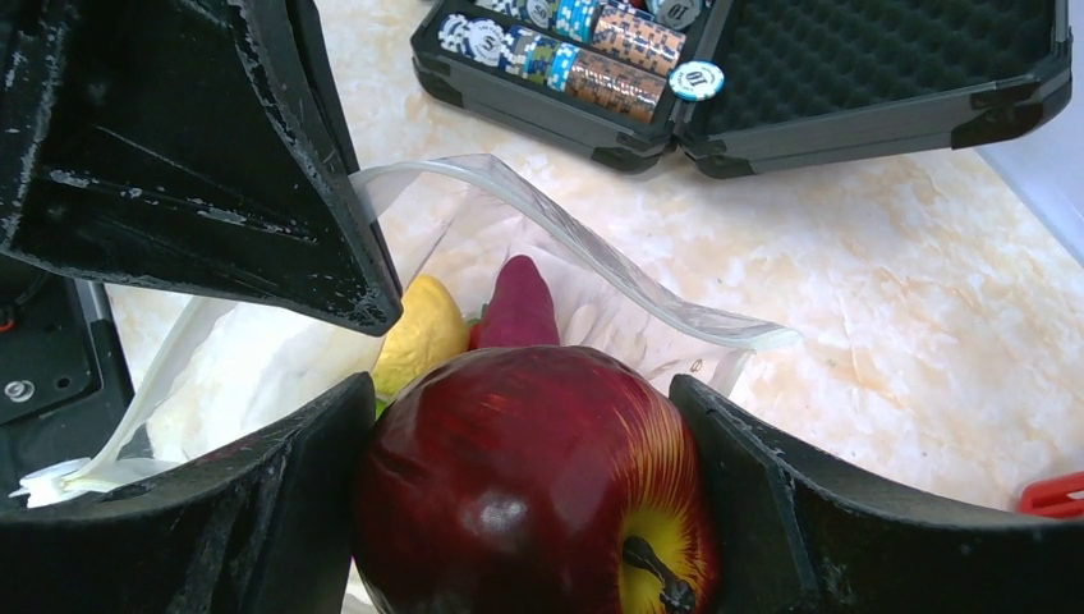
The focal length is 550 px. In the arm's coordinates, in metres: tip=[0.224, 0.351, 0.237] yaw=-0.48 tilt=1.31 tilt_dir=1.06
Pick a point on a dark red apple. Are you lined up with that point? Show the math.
Dark red apple: pixel (537, 486)
Where the gripper would land if it went straight down: (527, 387)
Error right in the picture ≈ -0.003 m
Error up in the picture ≈ -0.032 m
Picture right, in the arm's axes = (cos(yaw), sin(yaw)) = (cos(-0.48), sin(-0.48)) = (0.887, -0.462)
Picture up, in the arm's axes = (-sin(yaw), cos(yaw)) = (0.462, 0.887)
Move = error right × picture right + error up × picture up = -0.003 × (0.887, -0.462) + (-0.032) × (0.462, 0.887) = (-0.017, -0.027) m
Goal = tip + move = (0.224, 0.351) + (-0.017, -0.027) = (0.207, 0.324) m
Distance to move = √((-0.017)² + (-0.027)²) = 0.032 m
Lined up (within 0.02 m)? 0.032 ≥ 0.02, so no
